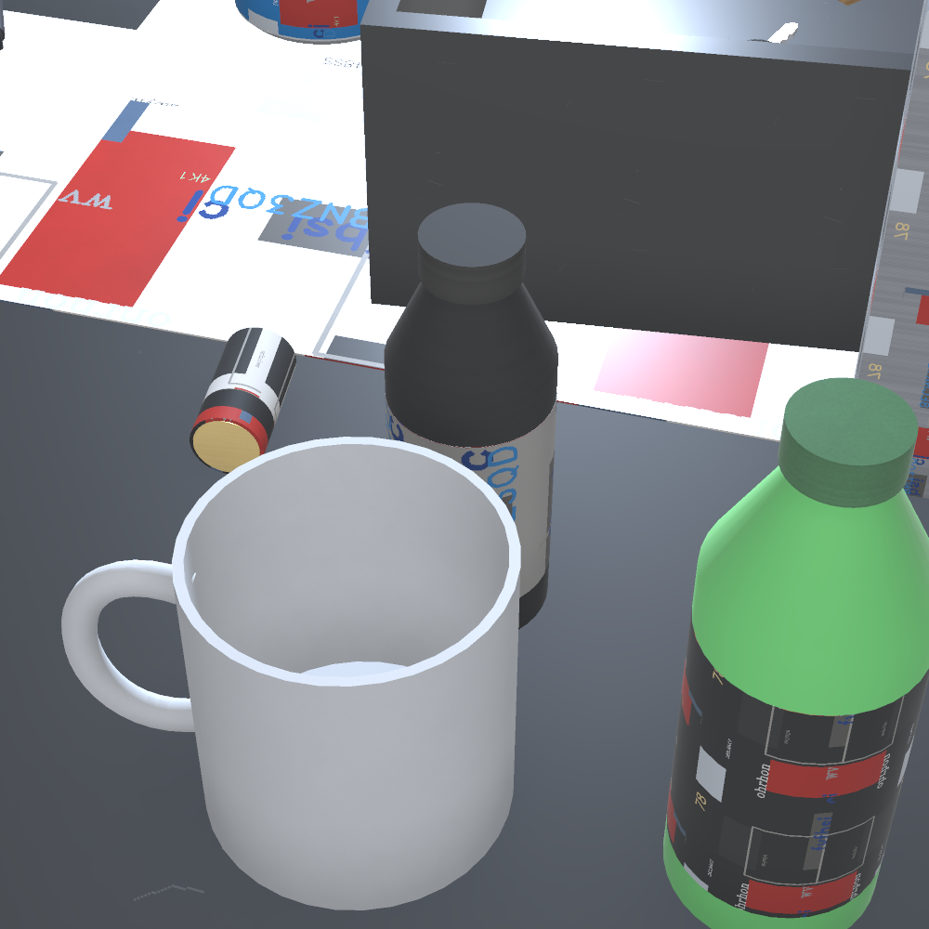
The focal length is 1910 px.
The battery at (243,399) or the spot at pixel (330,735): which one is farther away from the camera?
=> The battery at (243,399).
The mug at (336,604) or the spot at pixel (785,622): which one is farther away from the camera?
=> The mug at (336,604).
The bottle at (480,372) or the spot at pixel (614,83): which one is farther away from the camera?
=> The spot at pixel (614,83).
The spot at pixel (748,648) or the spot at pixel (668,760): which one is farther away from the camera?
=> The spot at pixel (668,760).
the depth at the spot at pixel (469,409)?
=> I'd say 53.9 cm.
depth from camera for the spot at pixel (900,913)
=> Around 53.2 cm.
